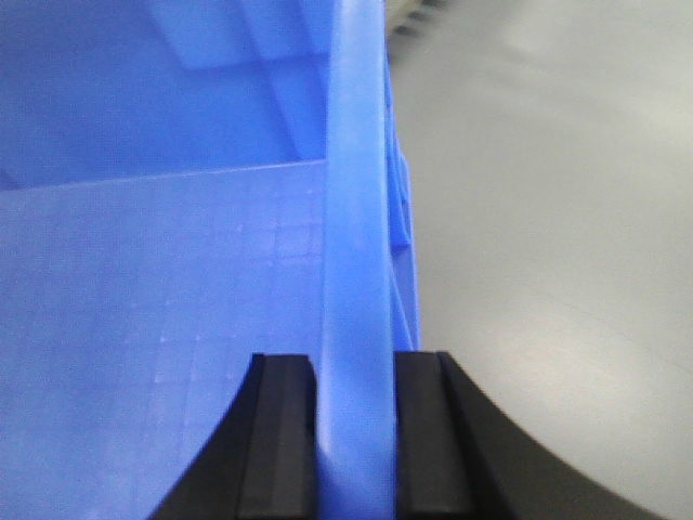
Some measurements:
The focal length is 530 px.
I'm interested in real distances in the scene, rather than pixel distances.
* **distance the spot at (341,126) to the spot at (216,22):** 0.167 metres
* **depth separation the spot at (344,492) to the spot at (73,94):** 0.183 metres
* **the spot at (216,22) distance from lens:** 0.254 metres
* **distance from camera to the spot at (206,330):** 0.296 metres
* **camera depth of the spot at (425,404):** 0.097 metres
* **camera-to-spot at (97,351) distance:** 0.303 metres
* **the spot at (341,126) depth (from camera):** 0.119 metres
